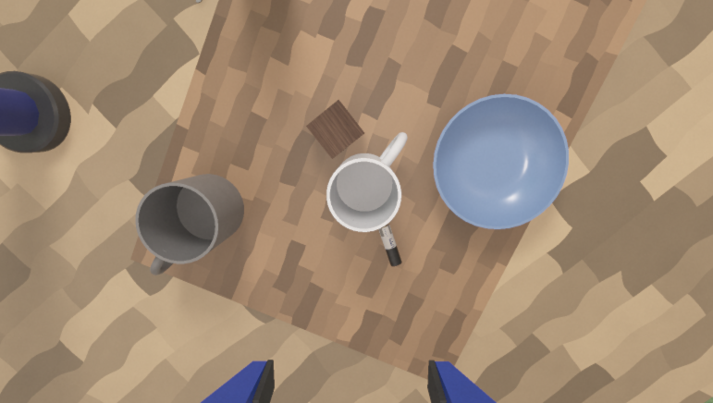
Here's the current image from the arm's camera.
### What's the range from the camera to the battery at (390, 245)? Roughly is fine. Tell me briefly.
About 47 cm.

### In this picture, how far from the camera is the cube at (335, 128)? Roughly is fine. Tell me briefly.
Roughly 41 cm.

### Range to the mug at (366, 189)? Roughly is fine. Tell me briefly.
Around 47 cm.

